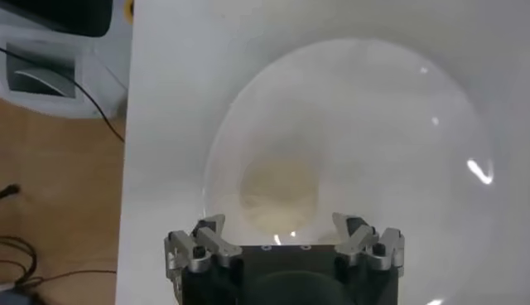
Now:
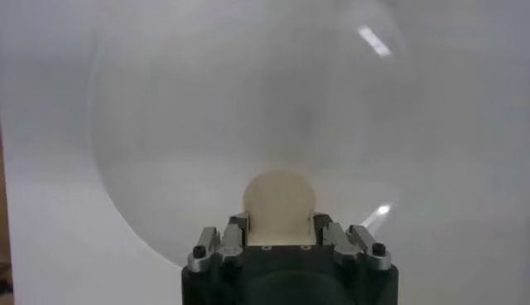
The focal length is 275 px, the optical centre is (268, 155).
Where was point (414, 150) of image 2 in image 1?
[498, 225]
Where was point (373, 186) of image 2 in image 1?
[456, 259]
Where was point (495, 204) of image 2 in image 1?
out of view
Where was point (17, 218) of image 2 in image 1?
[126, 270]
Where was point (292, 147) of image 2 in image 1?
[381, 216]
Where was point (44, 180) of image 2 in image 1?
[153, 236]
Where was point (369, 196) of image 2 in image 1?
[452, 269]
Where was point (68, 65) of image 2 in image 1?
[186, 133]
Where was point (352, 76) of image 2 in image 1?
[440, 152]
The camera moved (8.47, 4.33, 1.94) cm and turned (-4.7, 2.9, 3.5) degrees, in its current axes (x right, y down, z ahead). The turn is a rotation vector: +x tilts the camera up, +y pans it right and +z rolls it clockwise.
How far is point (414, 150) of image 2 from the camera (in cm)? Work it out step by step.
In image 1: (498, 225)
Lens distortion: small
Corrected for the turn = (498, 225) rotated by (4.7, -2.9, -3.5) degrees = (475, 186)
Shift in x = 475 − 414 = 61 px
Pixels from centre = 475 − 268 = 207 px
Depth = (focal length × move right − pixels from centre × move ahead) / shift = (275 × 8.47 − 207 × 1.94) / 61 = (2329.25 − 401.58) / 61 = 1927.67 / 61 = 31.6 cm
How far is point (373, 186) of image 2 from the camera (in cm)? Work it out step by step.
In image 1: (456, 259)
Lens distortion: small
Corrected for the turn = (456, 259) rotated by (4.7, -2.9, -3.5) degrees = (437, 221)
Shift in x = 437 − 373 = 64 px
Pixels from centre = 437 − 268 = 169 px
Depth = (focal length × move right − pixels from centre × move ahead) / shift = (275 × 8.47 − 169 × 1.94) / 64 = (2329.25 − 327.86) / 64 = 2001.39 / 64 = 31.3 cm
